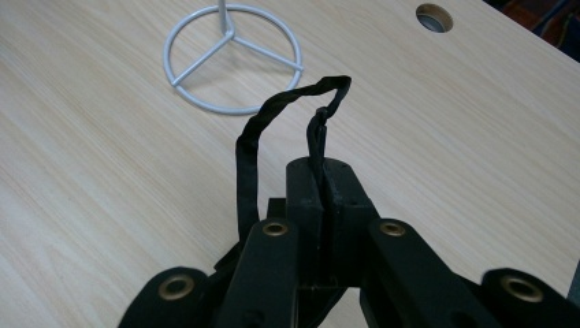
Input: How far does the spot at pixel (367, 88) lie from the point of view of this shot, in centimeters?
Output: 31.0 centimeters
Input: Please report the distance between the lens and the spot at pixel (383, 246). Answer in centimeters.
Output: 6.7 centimeters
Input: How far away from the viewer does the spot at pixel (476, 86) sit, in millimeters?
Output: 333 millimeters
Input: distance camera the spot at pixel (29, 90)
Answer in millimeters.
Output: 258 millimeters
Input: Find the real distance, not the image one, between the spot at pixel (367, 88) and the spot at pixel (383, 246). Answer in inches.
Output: 10.6 inches
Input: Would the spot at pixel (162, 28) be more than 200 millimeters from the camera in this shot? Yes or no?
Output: Yes
